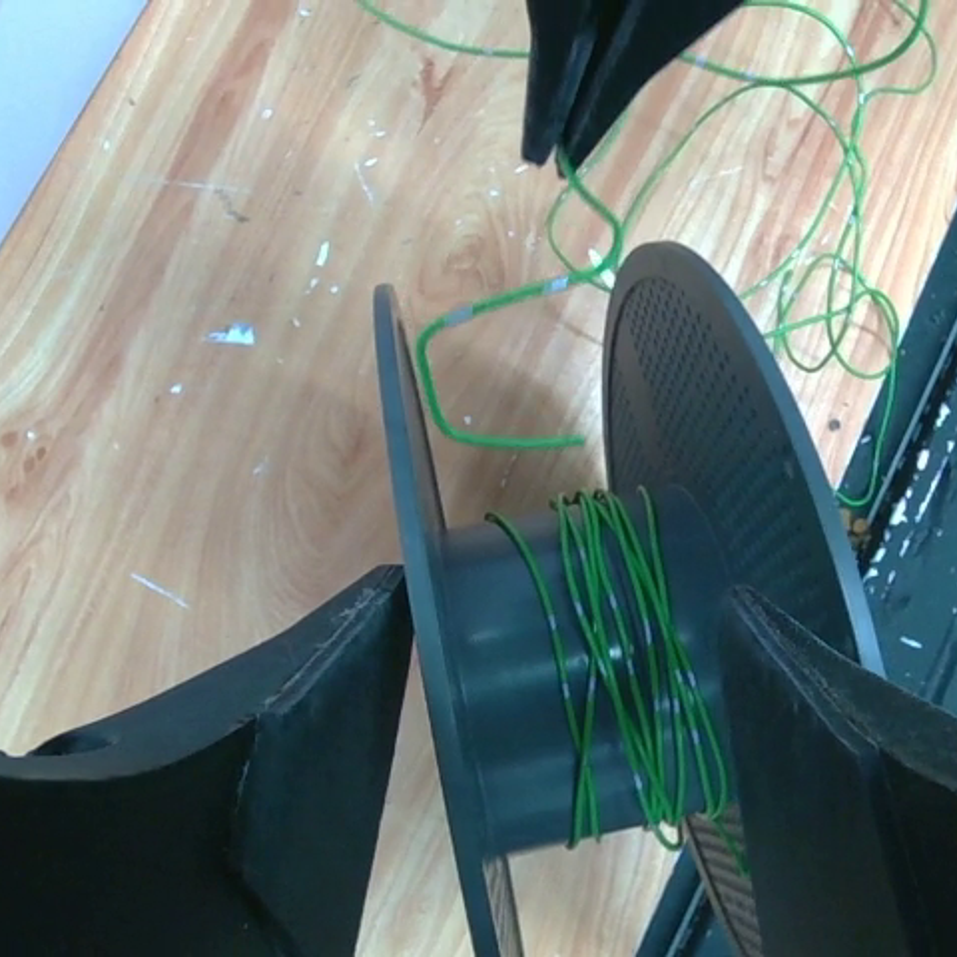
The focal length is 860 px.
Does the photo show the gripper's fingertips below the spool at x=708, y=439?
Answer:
Yes.
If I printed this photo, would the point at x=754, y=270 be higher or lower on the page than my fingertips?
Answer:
Higher.
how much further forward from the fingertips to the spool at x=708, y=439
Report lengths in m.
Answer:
Approx. 0.039 m.
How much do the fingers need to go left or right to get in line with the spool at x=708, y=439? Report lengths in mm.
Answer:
Right 29 mm.
